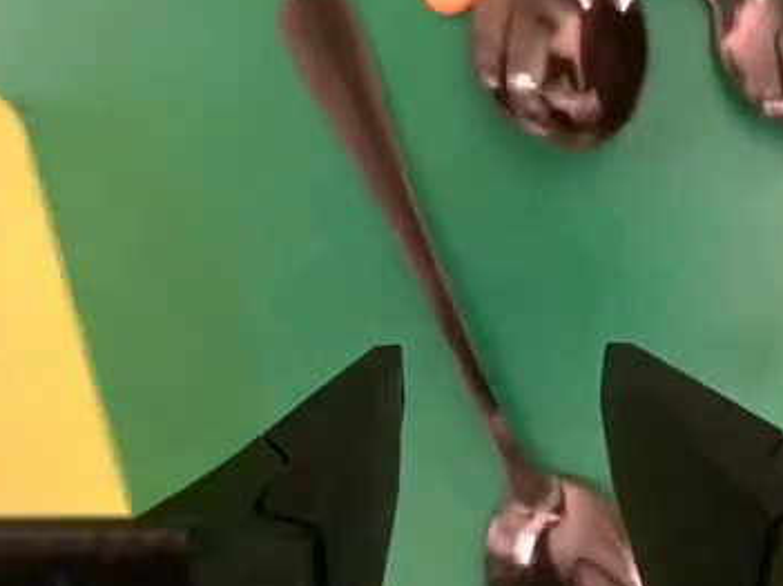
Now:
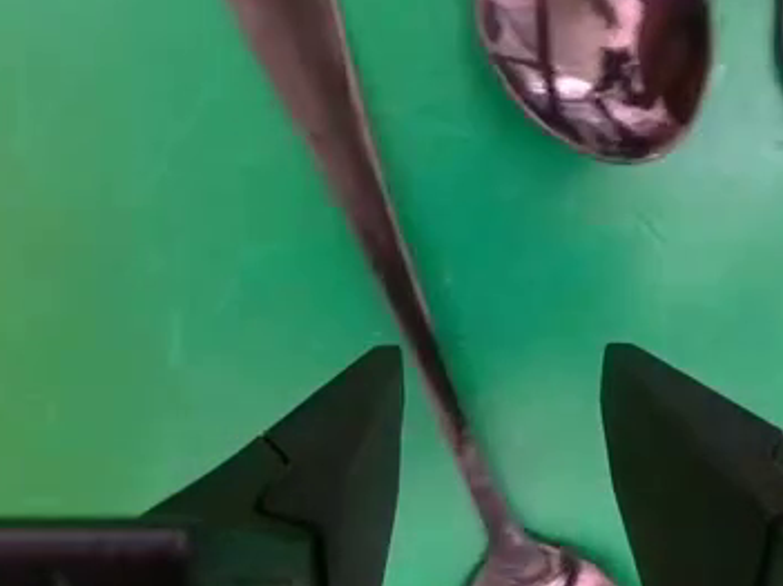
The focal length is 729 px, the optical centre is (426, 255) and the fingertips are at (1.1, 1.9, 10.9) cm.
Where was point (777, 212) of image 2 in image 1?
[729, 189]
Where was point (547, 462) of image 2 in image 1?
[559, 407]
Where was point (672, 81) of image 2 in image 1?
[611, 79]
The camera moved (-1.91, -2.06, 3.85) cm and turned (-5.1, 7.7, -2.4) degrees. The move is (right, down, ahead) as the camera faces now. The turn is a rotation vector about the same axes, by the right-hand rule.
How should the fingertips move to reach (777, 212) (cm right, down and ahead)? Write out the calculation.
In image 1: (729, 189)
Lens distortion: small
Corrected for the turn = (729, 189) rotated by (5.1, -7.7, 2.4) degrees = (626, 138)
Parallax in x = 626 - 777 = -151 px
Pixels from centre = 626 - 426 = 200 px
Depth = (focal length × move right - pixels from centre × move ahead) / parallax = (729 × (-1.91) - 200 × 3.85) / (-151) = (-1392.39 - 770) / (-151) = -2162.39 / (-151) = 14.3 cm
Right of the camera = (x - centre x) × depth / focal length = (777 - 426) × 14.3 / 729 = 6.9 cm
Down from the camera = (y - centre y) × depth / focal length = (212 - 255) × 14.3 / 729 = -0.8 cm
From the fingertips = (right, down, depth) - fingertips = (6.9, -0.8, 14.3) - (1.1, 1.9, 10.9) = (5.8, -2.7, 3.4) cm
Between the fingers? no
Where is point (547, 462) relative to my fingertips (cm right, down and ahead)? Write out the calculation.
In image 1: (559, 407)
Lens distortion: small
Corrected for the turn = (559, 407) rotated by (5.1, -7.7, 2.4) degrees = (453, 342)
Parallax in y = 342 - 462 = -120 px
Pixels from centre = 342 - 255 = 87 px
Depth = (focal length × move down - pixels from centre × move ahead) / parallax = (729 × (-2.06) - 87 × 3.85) / (-120) = (-1501.74 - 334.95) / (-120) = -1836.69 / (-120) = 15.3 cm
Right of the camera = (x - centre x) × depth / focal length = (547 - 426) × 15.3 / 729 = 2.5 cm
Down from the camera = (y - centre y) × depth / focal length = (462 - 255) × 15.3 / 729 = 4.3 cm
From the fingertips = (right, down, depth) - fingertips = (2.5, 4.3, 15.3) - (1.1, 1.9, 10.9) = (1.4, 2.4, 4.4) cm
Between the fingers? no
